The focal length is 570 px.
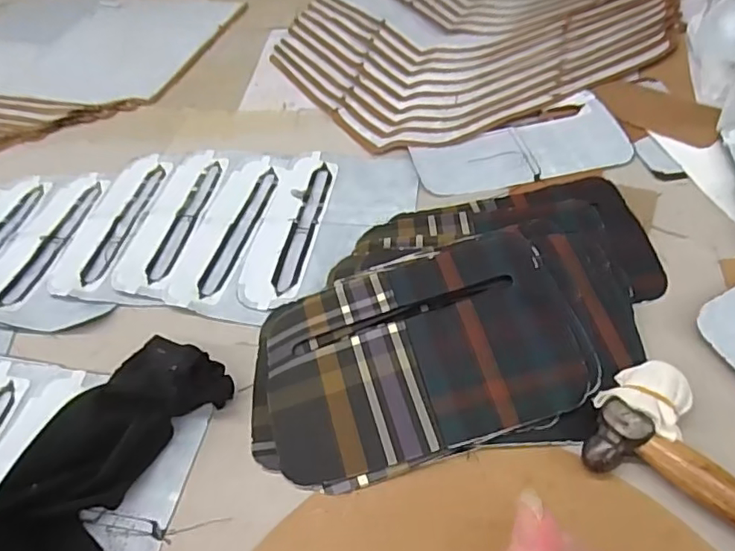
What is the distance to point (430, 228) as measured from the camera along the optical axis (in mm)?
462

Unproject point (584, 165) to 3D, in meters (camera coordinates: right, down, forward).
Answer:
(0.192, -0.097, 0.506)

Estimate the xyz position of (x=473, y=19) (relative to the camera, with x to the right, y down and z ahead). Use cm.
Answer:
(12.7, -30.6, 68.5)

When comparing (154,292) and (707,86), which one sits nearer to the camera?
(154,292)

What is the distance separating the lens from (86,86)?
0.721m

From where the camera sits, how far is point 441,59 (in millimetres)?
642

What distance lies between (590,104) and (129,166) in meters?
0.457

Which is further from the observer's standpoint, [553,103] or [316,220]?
[553,103]

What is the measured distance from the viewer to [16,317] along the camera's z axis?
43.7cm

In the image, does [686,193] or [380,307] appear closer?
[380,307]

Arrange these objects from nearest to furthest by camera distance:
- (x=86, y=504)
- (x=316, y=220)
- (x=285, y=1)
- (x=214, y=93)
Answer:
(x=86, y=504) < (x=316, y=220) < (x=214, y=93) < (x=285, y=1)

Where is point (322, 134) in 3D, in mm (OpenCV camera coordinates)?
(-46, -142, 579)

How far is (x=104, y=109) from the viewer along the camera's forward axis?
2.104 feet

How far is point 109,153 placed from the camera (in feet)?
1.920

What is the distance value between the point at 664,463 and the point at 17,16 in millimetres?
952

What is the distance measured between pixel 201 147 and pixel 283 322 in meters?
0.259

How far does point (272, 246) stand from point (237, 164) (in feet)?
0.410

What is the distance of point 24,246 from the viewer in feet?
1.619

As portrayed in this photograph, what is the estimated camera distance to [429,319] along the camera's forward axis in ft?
1.213

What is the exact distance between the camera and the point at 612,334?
0.371 m

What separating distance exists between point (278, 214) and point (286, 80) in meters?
0.242

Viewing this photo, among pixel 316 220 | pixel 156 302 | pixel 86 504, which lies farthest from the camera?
pixel 316 220

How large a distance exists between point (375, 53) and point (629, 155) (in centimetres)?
31.5
